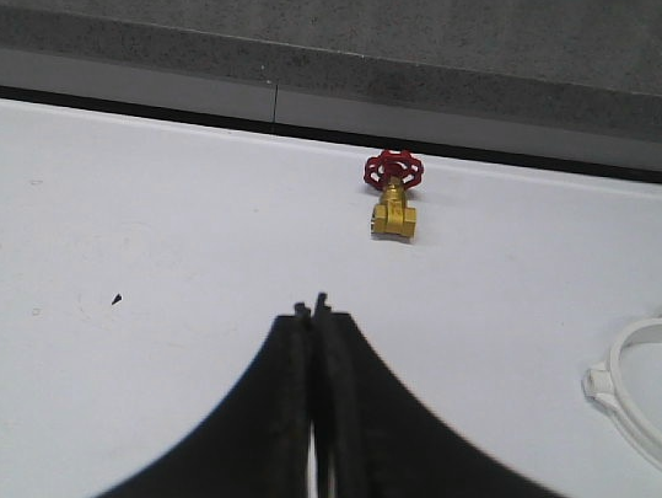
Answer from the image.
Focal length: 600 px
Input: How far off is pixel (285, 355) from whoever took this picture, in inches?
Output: 4.0 inches
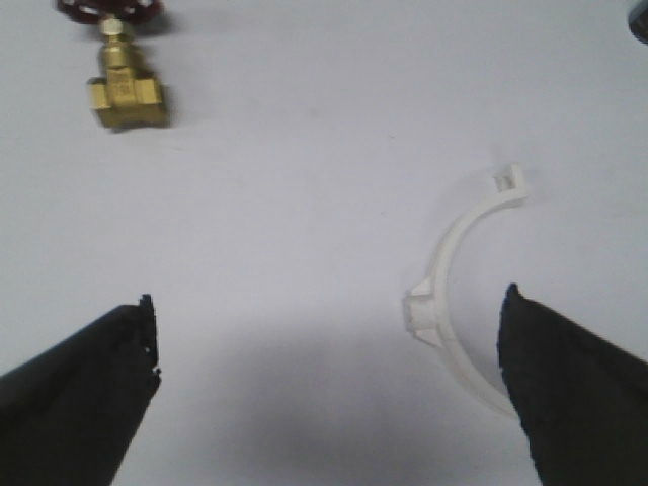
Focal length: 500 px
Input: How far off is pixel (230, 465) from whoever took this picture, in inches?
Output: 9.4 inches
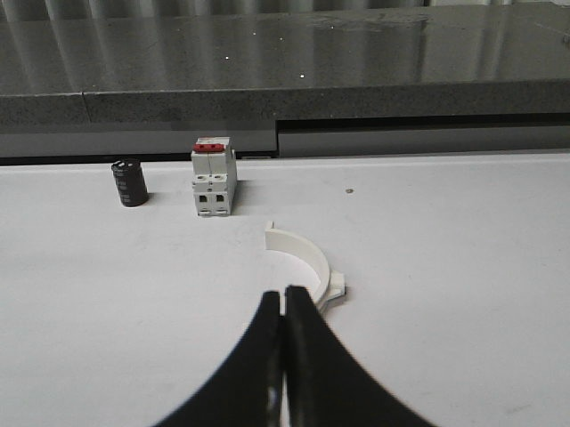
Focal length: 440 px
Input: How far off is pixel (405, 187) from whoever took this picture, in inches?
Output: 19.4 inches
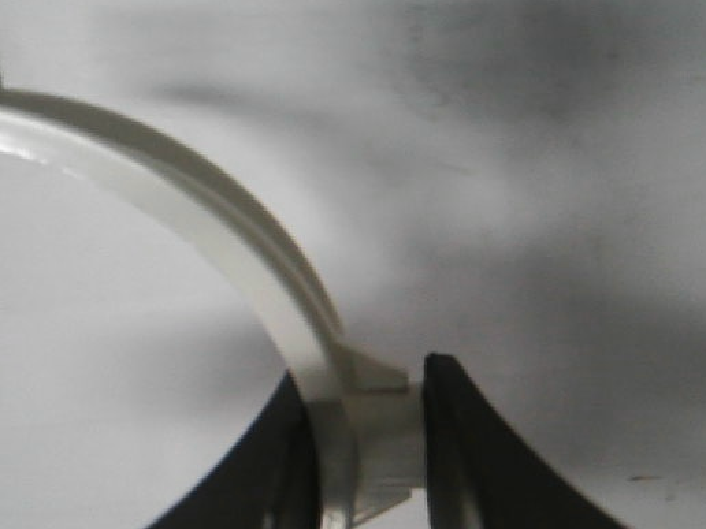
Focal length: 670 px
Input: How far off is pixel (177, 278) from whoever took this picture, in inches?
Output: 6.4 inches
